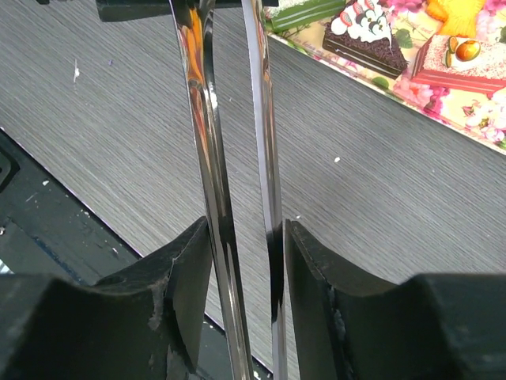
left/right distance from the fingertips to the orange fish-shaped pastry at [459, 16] It comes to 16.7 cm right.
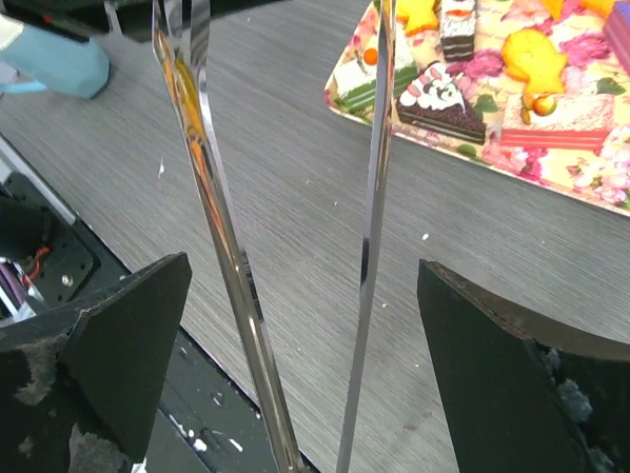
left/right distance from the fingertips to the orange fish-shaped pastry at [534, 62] It comes to 17.1 cm right.
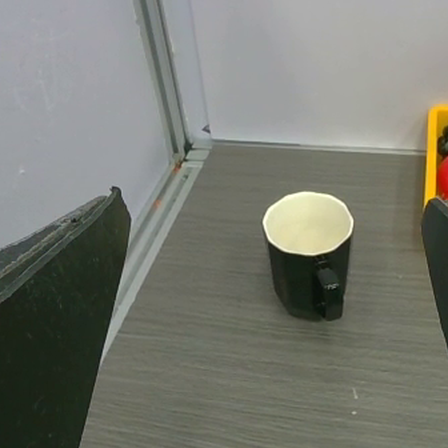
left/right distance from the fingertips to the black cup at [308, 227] It comes to 2.3 cm right.
